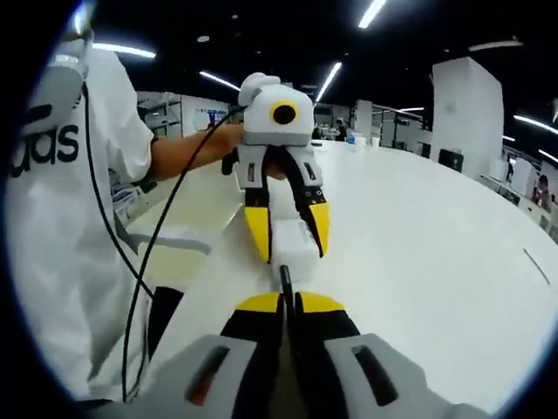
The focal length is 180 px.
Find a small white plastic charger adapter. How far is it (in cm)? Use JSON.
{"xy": [295, 249], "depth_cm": 14.6}
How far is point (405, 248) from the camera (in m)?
0.194
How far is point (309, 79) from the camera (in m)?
4.573
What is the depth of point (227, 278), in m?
0.156
